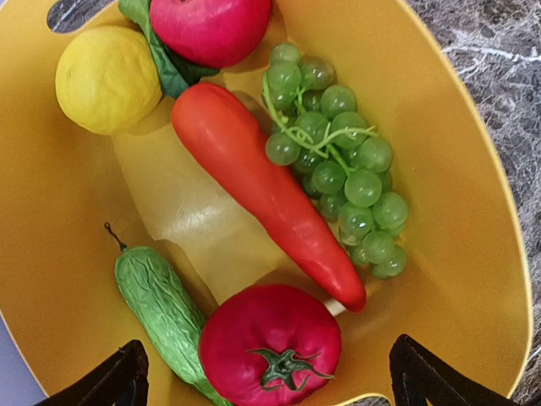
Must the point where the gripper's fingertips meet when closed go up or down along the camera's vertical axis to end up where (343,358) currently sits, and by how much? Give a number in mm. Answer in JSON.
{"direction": "down", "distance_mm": 44}

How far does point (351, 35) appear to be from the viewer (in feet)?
0.359

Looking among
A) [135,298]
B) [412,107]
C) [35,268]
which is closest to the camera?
[412,107]

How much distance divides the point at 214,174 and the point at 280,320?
8.6cm

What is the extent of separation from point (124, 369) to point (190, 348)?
0.097 meters

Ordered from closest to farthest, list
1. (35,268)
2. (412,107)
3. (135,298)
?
(412,107), (35,268), (135,298)

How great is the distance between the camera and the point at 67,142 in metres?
0.180

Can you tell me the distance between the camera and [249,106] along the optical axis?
7.51 inches

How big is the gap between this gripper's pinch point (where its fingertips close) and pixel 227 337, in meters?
0.048

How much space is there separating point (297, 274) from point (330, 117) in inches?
4.08

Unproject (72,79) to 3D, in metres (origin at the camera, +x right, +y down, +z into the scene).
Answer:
(-0.113, -0.074, 0.135)

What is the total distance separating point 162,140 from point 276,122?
97 millimetres

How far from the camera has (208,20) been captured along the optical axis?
0.130 m

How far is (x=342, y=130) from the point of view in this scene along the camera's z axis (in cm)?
12.6

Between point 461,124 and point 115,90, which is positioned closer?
point 461,124

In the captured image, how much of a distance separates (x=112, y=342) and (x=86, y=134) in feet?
0.512

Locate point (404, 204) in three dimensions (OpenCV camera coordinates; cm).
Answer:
(7.1, 0.0, 13.4)

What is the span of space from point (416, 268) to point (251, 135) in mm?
124

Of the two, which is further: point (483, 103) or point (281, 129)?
point (483, 103)

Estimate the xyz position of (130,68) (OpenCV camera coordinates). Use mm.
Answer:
(-76, -77, 142)

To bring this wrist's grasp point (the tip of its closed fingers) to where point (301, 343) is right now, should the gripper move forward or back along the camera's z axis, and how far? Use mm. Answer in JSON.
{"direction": "forward", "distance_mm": 39}

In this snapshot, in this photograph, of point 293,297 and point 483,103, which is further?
point 483,103

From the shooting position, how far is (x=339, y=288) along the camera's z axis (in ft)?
0.531

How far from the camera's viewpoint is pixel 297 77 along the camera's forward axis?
142 mm

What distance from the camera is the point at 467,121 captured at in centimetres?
7.2

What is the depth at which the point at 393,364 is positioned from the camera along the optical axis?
0.292 feet

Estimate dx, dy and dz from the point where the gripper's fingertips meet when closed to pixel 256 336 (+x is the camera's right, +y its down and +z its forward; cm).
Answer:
(-0.6, 1.0, 4.0)
